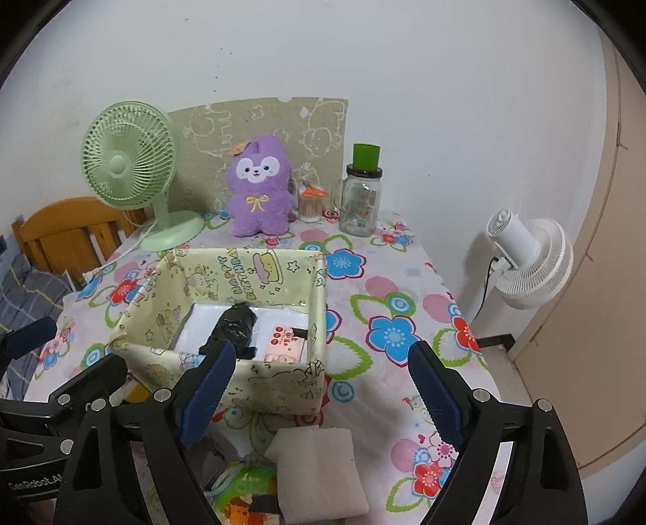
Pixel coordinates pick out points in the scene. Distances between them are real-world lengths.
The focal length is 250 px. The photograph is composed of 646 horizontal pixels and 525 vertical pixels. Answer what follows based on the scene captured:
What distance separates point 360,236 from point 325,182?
0.17 m

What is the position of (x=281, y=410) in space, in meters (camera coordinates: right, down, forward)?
(-0.037, 0.125, 0.208)

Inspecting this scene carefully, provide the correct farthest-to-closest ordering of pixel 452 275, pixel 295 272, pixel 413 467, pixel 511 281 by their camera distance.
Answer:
pixel 452 275, pixel 511 281, pixel 295 272, pixel 413 467

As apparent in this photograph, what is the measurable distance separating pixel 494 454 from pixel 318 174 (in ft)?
1.97

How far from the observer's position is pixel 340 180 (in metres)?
0.57

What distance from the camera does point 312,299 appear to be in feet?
0.84

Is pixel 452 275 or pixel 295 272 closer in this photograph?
pixel 295 272

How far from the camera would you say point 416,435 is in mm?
203

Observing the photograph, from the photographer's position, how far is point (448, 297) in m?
0.37

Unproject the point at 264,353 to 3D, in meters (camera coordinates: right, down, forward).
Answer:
(-0.065, 0.087, 0.269)

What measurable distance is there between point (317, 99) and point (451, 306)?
1.631 feet

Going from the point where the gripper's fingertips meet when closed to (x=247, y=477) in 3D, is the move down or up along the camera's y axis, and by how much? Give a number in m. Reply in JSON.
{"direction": "down", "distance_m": 0.125}

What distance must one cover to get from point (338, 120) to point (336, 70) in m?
0.13

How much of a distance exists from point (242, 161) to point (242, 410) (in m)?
0.46

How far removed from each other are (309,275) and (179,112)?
526 millimetres

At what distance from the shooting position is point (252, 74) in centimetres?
39.8

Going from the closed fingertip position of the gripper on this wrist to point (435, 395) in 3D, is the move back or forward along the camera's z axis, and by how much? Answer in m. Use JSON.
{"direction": "back", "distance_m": 0.050}

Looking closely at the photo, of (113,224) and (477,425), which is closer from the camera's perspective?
(477,425)

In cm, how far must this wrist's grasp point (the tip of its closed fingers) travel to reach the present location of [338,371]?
15.6

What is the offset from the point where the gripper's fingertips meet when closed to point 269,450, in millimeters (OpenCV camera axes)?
(-45, 111, 41)

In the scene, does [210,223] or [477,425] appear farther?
[210,223]

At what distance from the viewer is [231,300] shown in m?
0.31

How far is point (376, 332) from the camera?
0.31 meters

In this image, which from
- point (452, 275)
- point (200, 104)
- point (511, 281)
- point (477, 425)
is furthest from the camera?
point (452, 275)

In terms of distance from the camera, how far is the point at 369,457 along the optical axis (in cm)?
18.7

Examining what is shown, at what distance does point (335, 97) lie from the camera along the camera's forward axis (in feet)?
1.47

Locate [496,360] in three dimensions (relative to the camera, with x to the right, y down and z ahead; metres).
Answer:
(0.956, 0.454, 1.051)
